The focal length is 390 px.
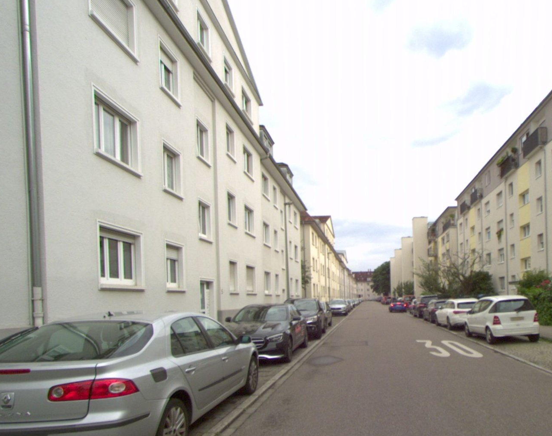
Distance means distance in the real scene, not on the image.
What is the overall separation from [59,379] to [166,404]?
858 mm

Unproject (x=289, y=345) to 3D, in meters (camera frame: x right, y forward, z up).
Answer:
(0.34, 9.33, -3.09)

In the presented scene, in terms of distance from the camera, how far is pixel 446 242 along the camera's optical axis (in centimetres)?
6235

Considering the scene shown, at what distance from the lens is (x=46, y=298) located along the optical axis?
8.56 m

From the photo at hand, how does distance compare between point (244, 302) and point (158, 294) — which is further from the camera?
point (244, 302)

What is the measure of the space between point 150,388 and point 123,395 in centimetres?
28

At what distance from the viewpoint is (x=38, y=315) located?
27.5 ft

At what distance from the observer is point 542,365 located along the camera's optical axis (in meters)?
7.68

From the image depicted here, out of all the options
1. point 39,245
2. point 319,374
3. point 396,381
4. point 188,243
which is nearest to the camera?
point 396,381

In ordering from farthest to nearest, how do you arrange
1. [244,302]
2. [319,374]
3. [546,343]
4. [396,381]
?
[244,302]
[546,343]
[319,374]
[396,381]

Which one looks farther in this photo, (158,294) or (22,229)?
(158,294)

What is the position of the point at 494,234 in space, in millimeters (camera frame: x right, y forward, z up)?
(21952, 36105, -1205)

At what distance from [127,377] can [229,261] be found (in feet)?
48.2

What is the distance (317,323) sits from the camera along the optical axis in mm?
14326

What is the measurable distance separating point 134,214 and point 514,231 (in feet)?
102

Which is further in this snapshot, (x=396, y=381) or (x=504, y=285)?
(x=504, y=285)

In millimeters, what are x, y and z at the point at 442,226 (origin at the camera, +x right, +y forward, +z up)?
(28575, 63677, -942)

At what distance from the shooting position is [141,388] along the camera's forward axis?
3445 mm

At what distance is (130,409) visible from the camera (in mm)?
3239

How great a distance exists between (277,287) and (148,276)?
56.2 feet

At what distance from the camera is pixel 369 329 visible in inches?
730

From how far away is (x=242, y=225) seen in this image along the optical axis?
20524 mm

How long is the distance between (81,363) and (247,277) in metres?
15.7
